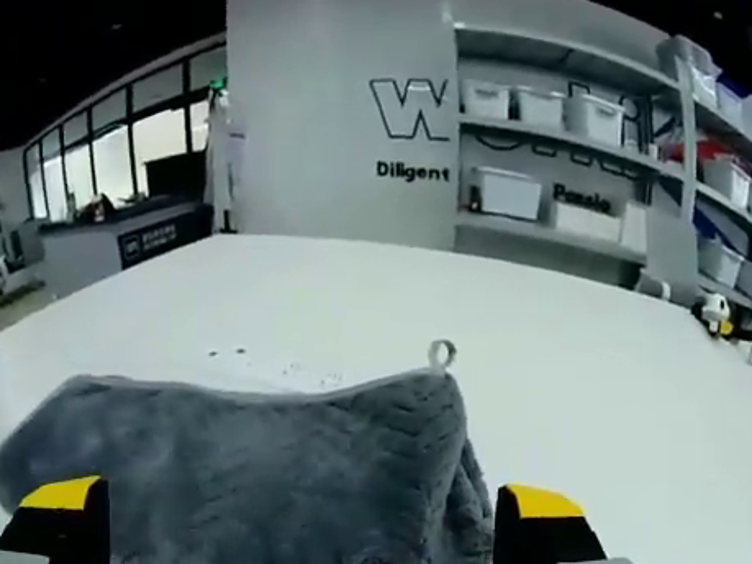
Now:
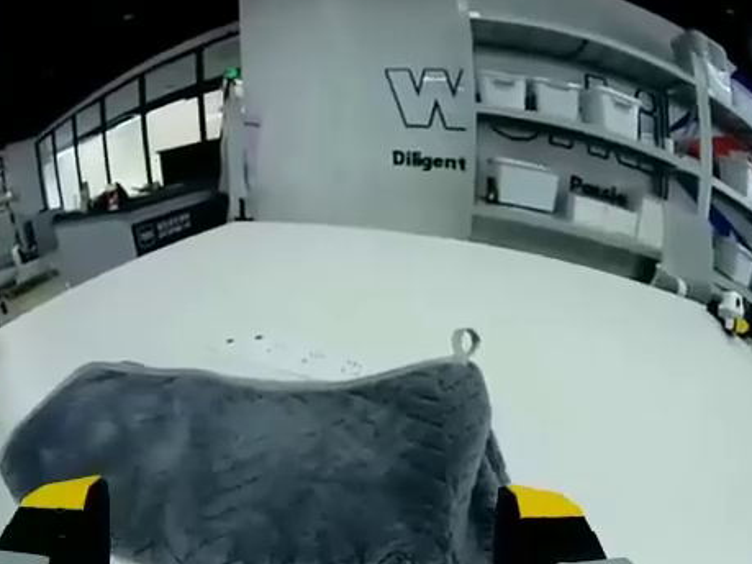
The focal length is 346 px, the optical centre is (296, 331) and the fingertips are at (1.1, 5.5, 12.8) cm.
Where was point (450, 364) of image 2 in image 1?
[427, 376]
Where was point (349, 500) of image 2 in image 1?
[327, 508]
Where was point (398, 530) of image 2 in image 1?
[374, 536]
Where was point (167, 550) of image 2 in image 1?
[154, 557]
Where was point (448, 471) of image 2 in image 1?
[422, 479]
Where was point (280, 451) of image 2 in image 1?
[261, 462]
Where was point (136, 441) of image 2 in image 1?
[122, 453]
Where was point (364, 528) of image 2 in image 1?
[341, 535]
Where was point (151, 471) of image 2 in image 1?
[137, 482]
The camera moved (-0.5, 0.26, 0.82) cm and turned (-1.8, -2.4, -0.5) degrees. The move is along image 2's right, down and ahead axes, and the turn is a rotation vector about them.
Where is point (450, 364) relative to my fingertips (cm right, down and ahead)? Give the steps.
Match in image 1: (427, 376)
Lens distortion: small
Without the rotation = (427, 376) rotated by (1.8, 2.4, 0.5) degrees = (443, 367)
Shift in x = 443 - 450 = -7 px, too small to triangulate
Depth by eye ≈ 22.9 cm
Right of the camera ≈ 11.0 cm
Down from the camera ≈ 2.4 cm
From the fingertips = (right, down, depth) - fingertips = (11.0, 2.4, 22.9) - (1.1, 5.5, 12.8) = (9.9, -3.1, 10.1) cm
If I closed now, would that point be between the fingertips? no
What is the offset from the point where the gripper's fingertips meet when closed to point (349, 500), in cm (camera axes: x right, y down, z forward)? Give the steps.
Match in image 1: (327, 508)
Lens distortion: too large to triangulate
Depth by eye ≈ 17.5 cm
Right of the camera ≈ 3.0 cm
Down from the camera ≈ 9.4 cm
From the fingertips = (right, down, depth) - fingertips = (3.0, 9.4, 17.5) - (1.1, 5.5, 12.8) = (1.9, 3.9, 4.7) cm
If I closed now, would that point be between the fingertips? no
